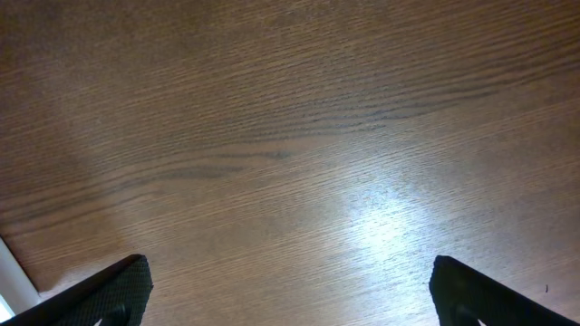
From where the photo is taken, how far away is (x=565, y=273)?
11.53 inches

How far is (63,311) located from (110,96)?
0.172 metres

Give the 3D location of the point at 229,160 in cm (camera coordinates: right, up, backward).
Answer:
(-4.3, 0.1, -21.9)

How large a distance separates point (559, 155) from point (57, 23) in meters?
0.389

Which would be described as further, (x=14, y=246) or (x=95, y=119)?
(x=14, y=246)

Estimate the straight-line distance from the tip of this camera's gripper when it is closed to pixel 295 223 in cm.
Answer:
14.9

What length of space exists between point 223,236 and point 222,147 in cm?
7.6

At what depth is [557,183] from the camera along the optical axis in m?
0.258

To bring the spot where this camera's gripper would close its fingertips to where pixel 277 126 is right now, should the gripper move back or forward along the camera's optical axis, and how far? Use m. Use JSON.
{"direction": "forward", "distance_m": 0.120}

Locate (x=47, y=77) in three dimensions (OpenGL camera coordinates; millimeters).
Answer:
(-156, 55, -189)

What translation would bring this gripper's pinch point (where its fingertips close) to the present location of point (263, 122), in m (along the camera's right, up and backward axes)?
(-0.017, 0.063, -0.118)

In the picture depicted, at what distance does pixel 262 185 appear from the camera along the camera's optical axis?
0.750ft

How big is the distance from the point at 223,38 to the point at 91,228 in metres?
0.175

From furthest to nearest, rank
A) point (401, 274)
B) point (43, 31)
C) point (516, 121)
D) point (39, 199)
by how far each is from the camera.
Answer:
point (401, 274)
point (516, 121)
point (39, 199)
point (43, 31)

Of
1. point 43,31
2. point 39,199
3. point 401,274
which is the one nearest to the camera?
point 43,31

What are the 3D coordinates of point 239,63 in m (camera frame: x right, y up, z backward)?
(-0.032, 0.066, -0.199)

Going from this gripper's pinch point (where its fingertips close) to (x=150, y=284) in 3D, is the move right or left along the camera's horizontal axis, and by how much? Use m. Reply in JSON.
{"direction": "left", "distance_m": 0.046}

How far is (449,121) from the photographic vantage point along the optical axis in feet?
0.749

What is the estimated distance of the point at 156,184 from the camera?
21.9cm

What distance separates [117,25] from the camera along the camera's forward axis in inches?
7.25

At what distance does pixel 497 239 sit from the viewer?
0.271 meters

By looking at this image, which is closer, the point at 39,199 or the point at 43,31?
the point at 43,31

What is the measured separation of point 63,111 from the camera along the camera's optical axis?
0.197 meters

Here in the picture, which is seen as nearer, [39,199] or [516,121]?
[39,199]

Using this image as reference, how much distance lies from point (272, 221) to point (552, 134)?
9.55 inches

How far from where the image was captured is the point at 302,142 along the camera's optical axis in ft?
0.724

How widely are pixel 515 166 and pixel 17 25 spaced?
375 millimetres
